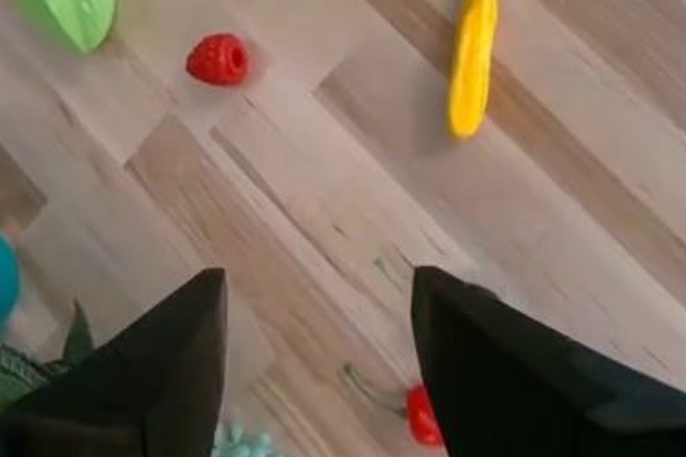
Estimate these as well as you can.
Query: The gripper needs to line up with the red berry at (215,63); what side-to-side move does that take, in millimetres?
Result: My estimate is 34 millimetres to the left.
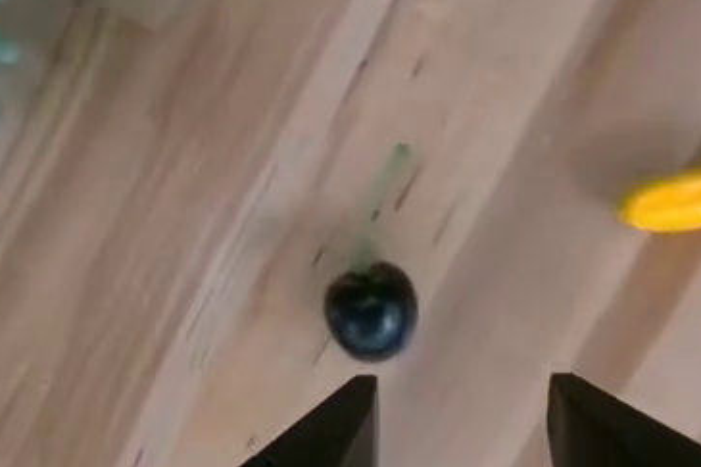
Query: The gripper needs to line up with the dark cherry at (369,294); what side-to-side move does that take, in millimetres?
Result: My estimate is 21 millimetres to the left.
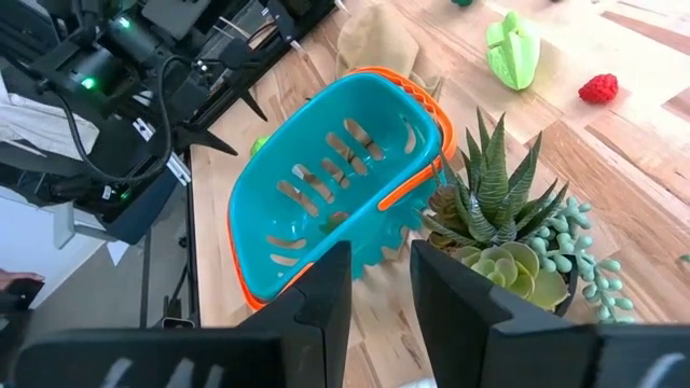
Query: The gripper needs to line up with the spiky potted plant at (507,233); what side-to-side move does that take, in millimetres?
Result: My estimate is 85 millimetres to the right.
